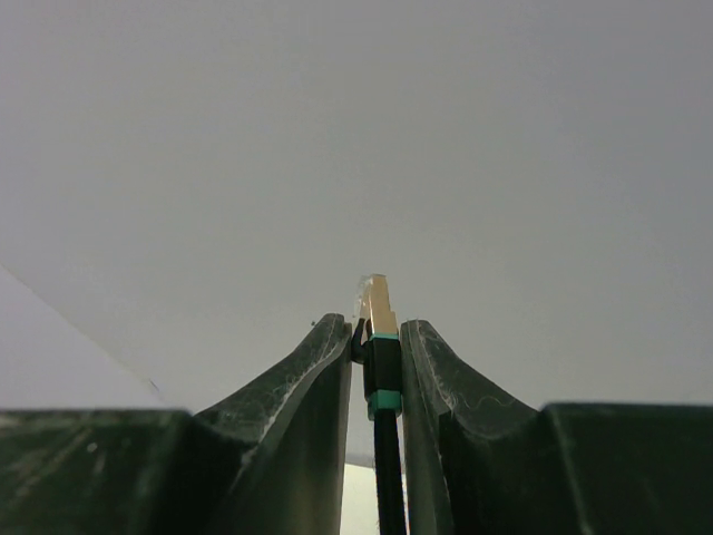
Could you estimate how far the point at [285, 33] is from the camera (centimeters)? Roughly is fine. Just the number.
34
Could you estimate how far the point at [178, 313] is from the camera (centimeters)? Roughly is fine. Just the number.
68
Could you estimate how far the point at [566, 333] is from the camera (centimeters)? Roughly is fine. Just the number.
38
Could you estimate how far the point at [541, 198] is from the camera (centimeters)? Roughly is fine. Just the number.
33
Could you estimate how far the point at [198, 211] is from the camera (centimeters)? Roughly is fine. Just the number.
51
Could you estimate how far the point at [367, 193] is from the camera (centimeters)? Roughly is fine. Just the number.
40
